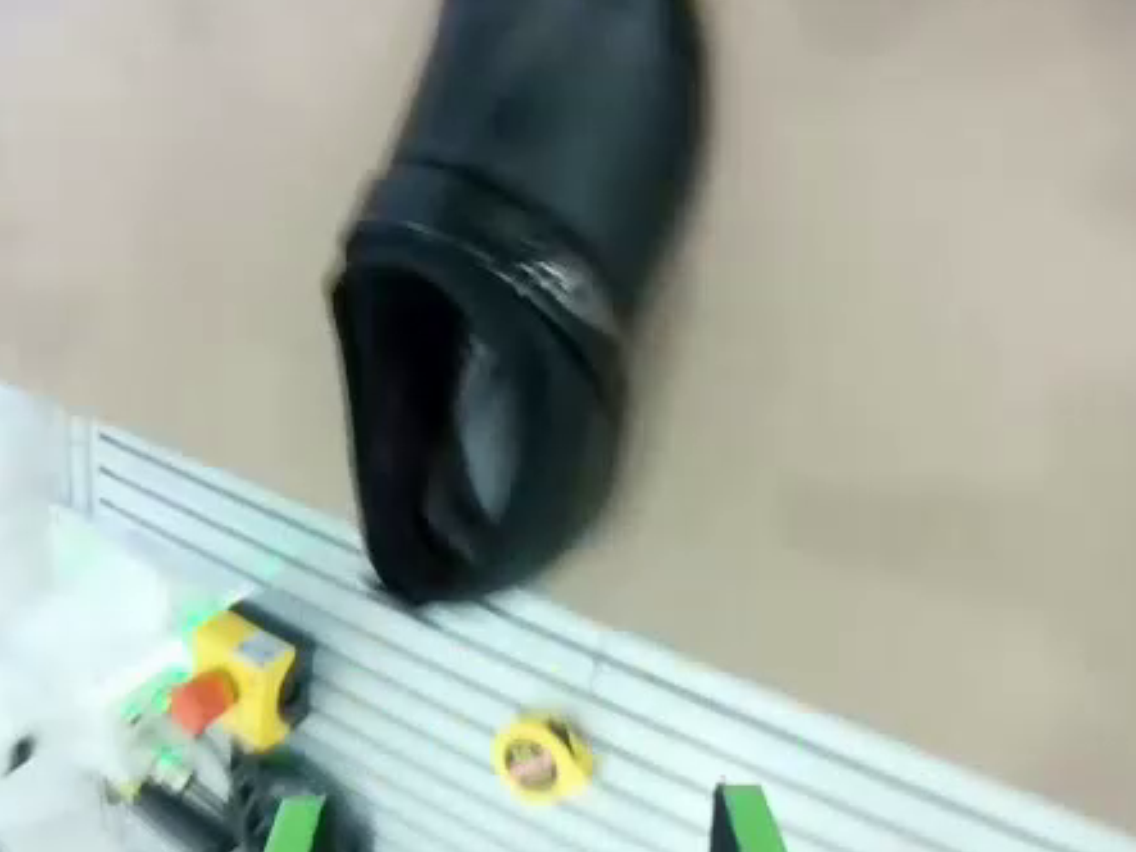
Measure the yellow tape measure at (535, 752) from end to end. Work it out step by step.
Physical size ≈ 5.8 cm
Edges: (510, 727), (575, 792)
Size in pixels = √((575 − 510)² + (792 − 727)²) = 92 px
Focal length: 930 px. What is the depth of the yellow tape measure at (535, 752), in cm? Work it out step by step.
Depth = focal length × physical size / size in pixels = 930 × 5.8 / 92 = 58.6 cm
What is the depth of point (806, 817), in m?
0.515
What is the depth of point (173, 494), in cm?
70.4
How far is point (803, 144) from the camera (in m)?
0.268
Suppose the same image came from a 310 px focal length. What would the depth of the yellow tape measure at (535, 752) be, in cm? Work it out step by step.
Depth = focal length × physical size / size in pixels = 310 × 5.8 / 92 = 19.5 cm
